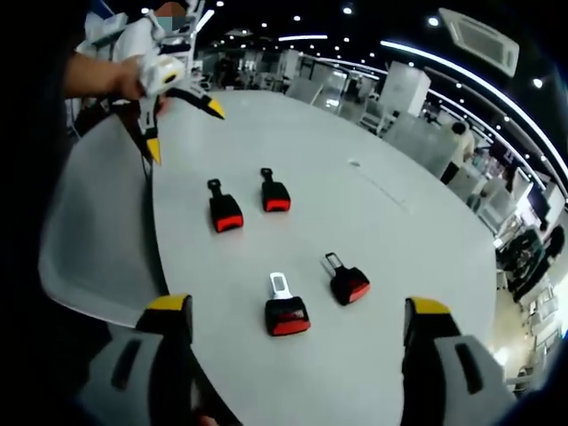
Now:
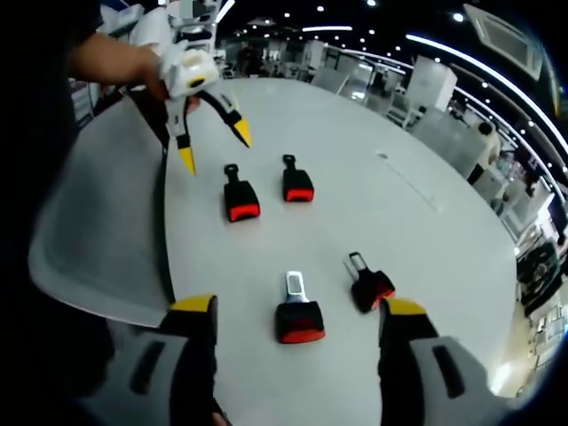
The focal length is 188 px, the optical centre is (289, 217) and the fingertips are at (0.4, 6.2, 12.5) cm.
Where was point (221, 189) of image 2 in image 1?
[206, 203]
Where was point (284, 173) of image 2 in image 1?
[263, 186]
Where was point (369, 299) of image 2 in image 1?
[347, 293]
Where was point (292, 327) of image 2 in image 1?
[280, 320]
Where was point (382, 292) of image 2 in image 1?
[358, 285]
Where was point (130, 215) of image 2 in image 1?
[125, 228]
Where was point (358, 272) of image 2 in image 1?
[334, 269]
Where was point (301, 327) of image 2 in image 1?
[288, 320]
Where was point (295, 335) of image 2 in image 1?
[283, 328]
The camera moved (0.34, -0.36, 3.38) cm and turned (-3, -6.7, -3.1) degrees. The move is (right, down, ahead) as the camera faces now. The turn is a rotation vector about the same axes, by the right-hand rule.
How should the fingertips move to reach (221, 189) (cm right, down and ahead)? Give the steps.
Match in image 1: (206, 203)
Lens distortion: too large to triangulate
Depth ~ 32.6 cm
Right of the camera ~ -12.5 cm
Down from the camera ~ -5.1 cm
From the fingertips = (right, down, depth) - fingertips = (-12.5, -5.1, 32.6) - (0.4, 6.2, 12.5) = (-12.9, -11.3, 20.1) cm
Between the fingers? no
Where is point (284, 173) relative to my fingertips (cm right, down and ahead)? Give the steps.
Match in image 1: (263, 186)
Lens distortion: small
Corrected for the turn = (263, 186) rotated by (3, 6.7, 3.1) degrees = (287, 175)
Disparity in x = 287 - 284 = 3 px, too small to triangulate
Depth ~ 34.0 cm
Right of the camera = (x - centre x) * depth / focal length = (284 - 289) * 34.0 / 188 = -0.9 cm
Down from the camera = (y - centre y) * depth / focal length = (173 - 217) * 34.0 / 188 = -8.0 cm
From the fingertips = (right, down, depth) - fingertips = (-0.9, -8.0, 34.0) - (0.4, 6.2, 12.5) = (-1.3, -14.2, 21.5) cm
Between the fingers? no
